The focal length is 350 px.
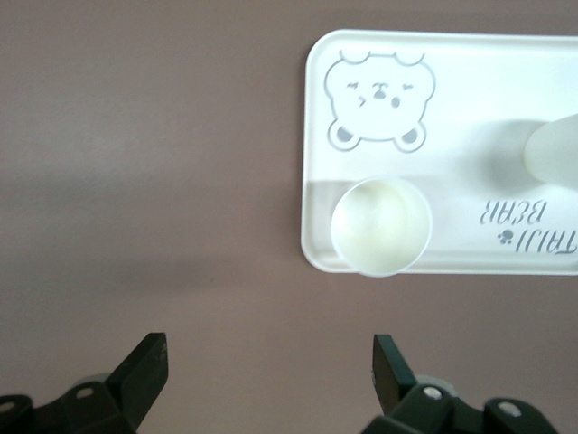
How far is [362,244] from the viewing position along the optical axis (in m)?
0.35

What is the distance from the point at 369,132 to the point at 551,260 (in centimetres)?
23.2

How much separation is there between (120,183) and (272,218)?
0.15 metres

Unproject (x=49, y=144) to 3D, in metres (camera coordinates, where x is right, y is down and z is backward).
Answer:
(-0.231, -0.073, -0.330)

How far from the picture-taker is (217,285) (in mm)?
359

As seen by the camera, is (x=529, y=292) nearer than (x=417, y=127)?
No

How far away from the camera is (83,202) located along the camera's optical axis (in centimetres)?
34.1

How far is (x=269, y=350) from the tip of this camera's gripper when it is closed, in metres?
0.22

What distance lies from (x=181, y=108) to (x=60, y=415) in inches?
11.08

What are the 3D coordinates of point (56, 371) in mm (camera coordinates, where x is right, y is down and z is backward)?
(-254, 162, -374)

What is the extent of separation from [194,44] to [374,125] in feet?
0.59

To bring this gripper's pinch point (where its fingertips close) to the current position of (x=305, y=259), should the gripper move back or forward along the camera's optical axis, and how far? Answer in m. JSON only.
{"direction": "forward", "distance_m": 0.191}

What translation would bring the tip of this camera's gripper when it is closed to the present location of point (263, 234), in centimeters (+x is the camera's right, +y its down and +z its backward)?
(-1.8, -4.9, -18.5)

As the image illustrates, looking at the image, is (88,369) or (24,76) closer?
(24,76)

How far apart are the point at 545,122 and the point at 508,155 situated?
4.5 centimetres

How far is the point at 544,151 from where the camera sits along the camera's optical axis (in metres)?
0.31

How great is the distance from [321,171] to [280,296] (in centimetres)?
13.4

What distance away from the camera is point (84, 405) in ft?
0.32

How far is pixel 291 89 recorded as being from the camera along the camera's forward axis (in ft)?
1.07

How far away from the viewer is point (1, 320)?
362 millimetres

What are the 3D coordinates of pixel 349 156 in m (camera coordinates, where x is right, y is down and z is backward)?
(0.055, -0.061, -0.335)

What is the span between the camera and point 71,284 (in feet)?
1.17

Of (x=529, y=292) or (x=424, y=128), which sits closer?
(x=424, y=128)

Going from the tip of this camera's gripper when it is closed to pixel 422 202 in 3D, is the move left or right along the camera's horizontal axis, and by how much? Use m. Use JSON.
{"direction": "right", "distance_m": 0.109}

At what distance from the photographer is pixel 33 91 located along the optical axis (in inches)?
12.67
